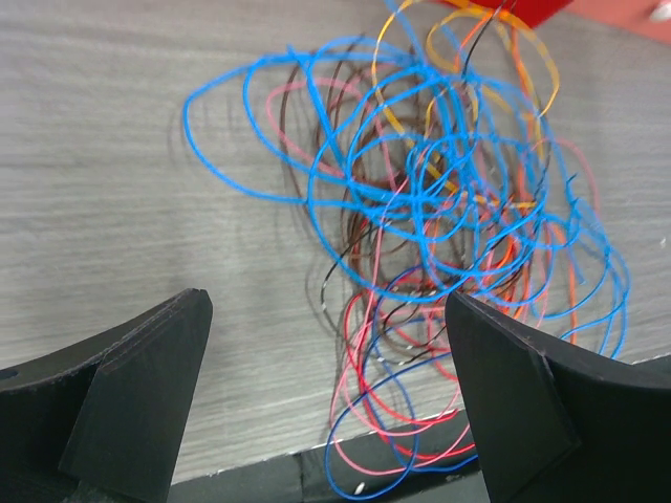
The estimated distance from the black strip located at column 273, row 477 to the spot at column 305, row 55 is 9.7 inches.
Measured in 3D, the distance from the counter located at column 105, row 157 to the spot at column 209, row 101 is 2.4 inches.
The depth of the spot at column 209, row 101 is 8.8 inches.
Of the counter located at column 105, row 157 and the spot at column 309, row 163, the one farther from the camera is the spot at column 309, row 163.
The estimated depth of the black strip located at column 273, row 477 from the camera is 9.2 inches.
